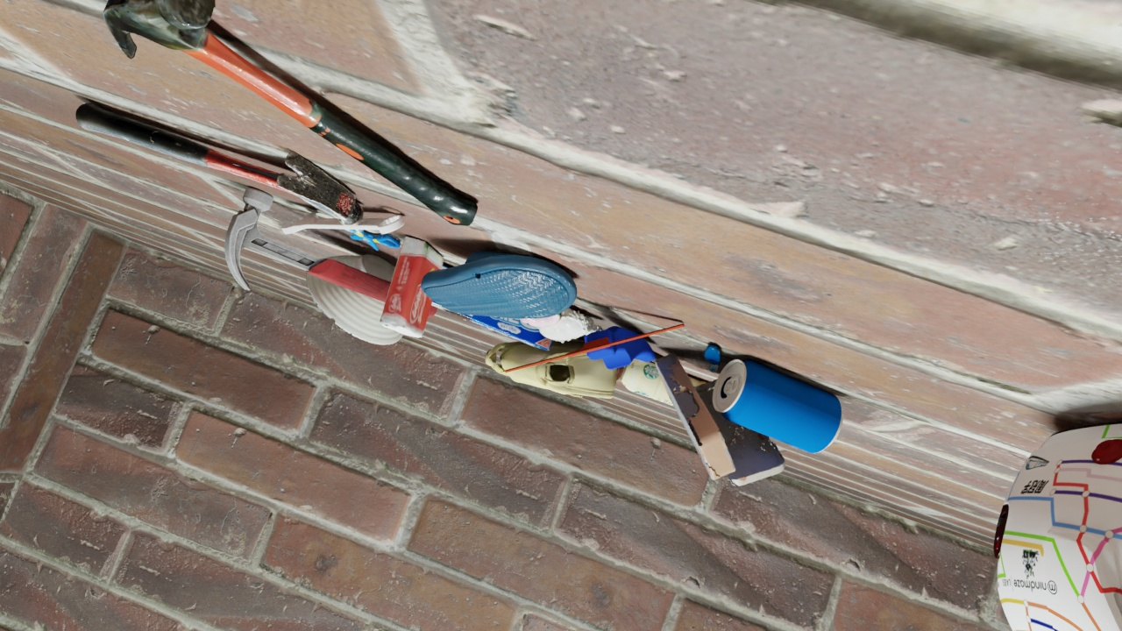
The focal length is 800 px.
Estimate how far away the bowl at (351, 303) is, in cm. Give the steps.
Edge pixels: (306, 276), (392, 275)
Real size parallel to the image plane ≈ 13.1 cm
Apparent size = √((392 - 306)² + (276 - 275)²) = 86 px
Distance from the camera = focal length · real size / apparent size = 800 · 13.1 / 86 = 121.9 cm
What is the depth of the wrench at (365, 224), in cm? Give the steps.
Edge pixels: (281, 227), (402, 226)
Real size parallel to the image plane ≈ 14.6 cm
Apparent size = √((402 - 281)² + (227 - 226)²) = 121 px
Distance from the camera = focal length · real size / apparent size = 800 · 14.6 / 121 = 96.5 cm
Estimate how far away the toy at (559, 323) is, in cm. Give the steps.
Edge pixels: (520, 319), (599, 328)
Real size parallel to the image plane ≈ 10.7 cm
Apparent size = √((599 - 520)² + (328 - 319)²) = 80 px
Distance from the camera = focal length · real size / apparent size = 800 · 10.7 / 80 = 107.0 cm
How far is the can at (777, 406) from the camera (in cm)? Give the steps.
Edge pixels: (714, 380), (838, 432)
Real size parallel to the image plane ≈ 16.5 cm
Apparent size = √((838 - 714)² + (432 - 380)²) = 134 px
Distance from the camera = focal length · real size / apparent size = 800 · 16.5 / 134 = 98.5 cm
